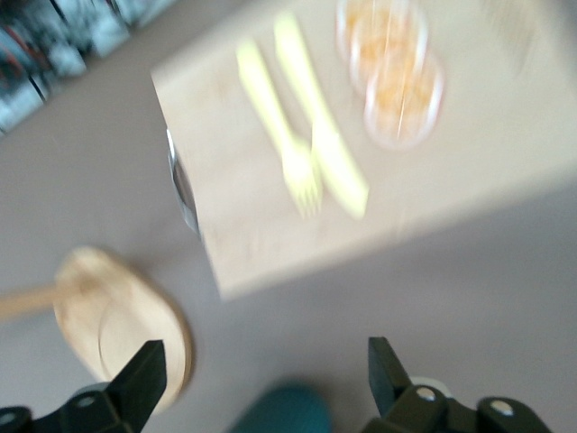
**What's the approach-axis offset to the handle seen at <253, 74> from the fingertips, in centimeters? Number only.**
17.5

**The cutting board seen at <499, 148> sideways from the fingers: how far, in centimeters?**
right: 16.6

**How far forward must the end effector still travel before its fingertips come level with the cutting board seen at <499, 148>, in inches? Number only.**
4.0

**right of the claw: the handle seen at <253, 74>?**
no

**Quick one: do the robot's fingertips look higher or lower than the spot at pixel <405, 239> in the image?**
lower

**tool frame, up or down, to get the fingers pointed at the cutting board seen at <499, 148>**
up

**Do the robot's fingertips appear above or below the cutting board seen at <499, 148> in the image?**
below

